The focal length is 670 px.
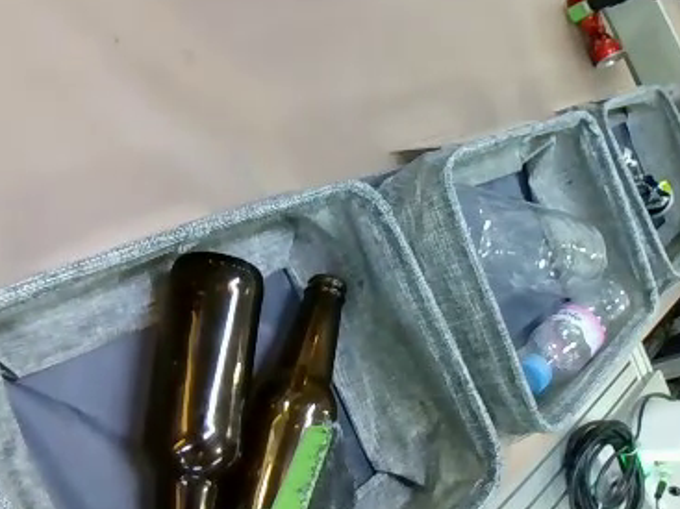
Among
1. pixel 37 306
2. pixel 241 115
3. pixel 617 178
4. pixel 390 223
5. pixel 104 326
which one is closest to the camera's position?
pixel 37 306

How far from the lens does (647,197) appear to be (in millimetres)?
824

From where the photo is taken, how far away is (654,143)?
0.90 meters

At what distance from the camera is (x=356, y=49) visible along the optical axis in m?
0.59

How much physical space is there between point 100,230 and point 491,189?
15.52 inches

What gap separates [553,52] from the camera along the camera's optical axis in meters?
0.85

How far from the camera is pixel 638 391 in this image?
3.233ft

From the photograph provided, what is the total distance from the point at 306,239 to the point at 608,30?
2.428 ft

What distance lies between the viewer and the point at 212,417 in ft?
1.13

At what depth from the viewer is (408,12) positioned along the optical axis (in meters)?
0.66

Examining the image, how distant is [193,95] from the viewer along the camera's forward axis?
0.46 m

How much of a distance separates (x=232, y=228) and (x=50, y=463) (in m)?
0.16

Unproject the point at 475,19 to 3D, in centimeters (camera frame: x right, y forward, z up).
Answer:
(15.5, 74.4, 27.7)

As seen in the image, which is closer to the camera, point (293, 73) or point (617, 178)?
point (293, 73)

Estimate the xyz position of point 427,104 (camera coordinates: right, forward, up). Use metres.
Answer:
(0.082, 0.631, 0.144)

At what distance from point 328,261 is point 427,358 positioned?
92mm

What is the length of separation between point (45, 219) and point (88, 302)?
0.06m

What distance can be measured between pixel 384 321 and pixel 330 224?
73 mm

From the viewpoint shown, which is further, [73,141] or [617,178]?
[617,178]

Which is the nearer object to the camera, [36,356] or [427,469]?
[36,356]

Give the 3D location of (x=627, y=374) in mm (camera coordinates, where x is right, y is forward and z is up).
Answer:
(449, 981, -192)

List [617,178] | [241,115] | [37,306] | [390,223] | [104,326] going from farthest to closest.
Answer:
[617,178] > [241,115] > [390,223] > [104,326] > [37,306]

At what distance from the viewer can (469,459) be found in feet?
1.41
